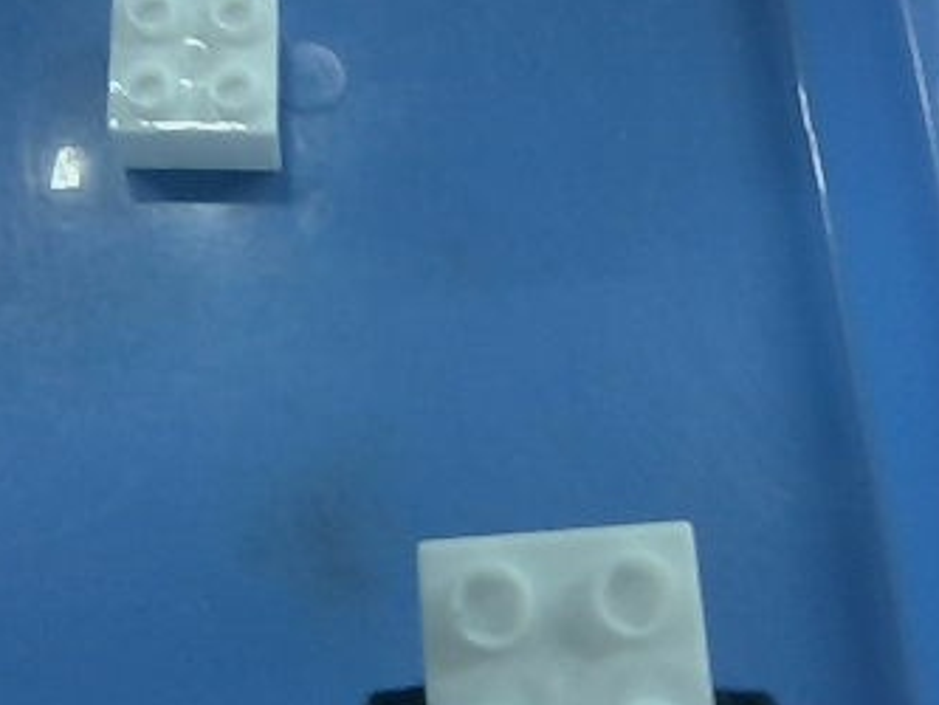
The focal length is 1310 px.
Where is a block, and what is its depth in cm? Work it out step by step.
Position in the image: (565, 638)
Edges: (426, 690), (710, 668)
Apparent size = sqrt((710 - 426)**2 + (690 - 668)**2) = 285 px
Real size ~ 3.2 cm
Depth = focal length * real size / apparent size = 1310 * 3.2 / 285 = 14.7 cm
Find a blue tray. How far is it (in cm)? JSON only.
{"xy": [7, 472], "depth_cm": 24.9}
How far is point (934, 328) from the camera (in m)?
0.25
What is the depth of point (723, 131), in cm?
28.5
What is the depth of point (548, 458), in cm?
26.1
